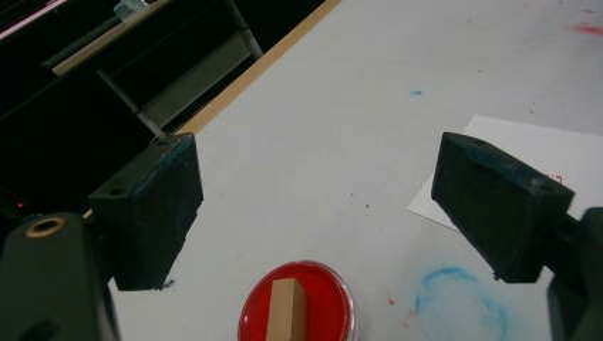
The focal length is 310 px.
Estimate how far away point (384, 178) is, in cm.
25.6
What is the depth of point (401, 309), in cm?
18.5
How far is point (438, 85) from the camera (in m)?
0.302
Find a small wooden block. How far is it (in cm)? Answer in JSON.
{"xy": [287, 296], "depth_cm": 17.8}
